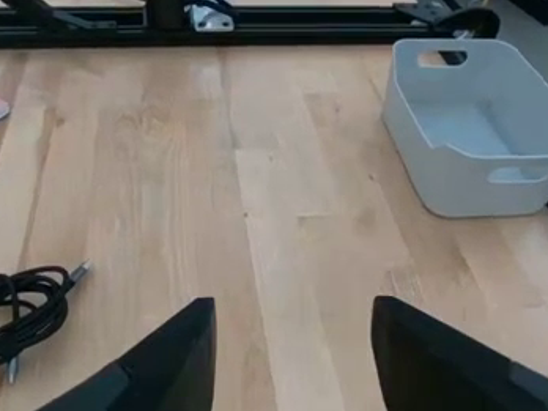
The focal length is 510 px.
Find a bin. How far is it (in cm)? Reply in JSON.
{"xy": [485, 101], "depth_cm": 56.4}
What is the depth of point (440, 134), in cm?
54.7
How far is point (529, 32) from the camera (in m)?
2.479
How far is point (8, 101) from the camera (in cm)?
54.4
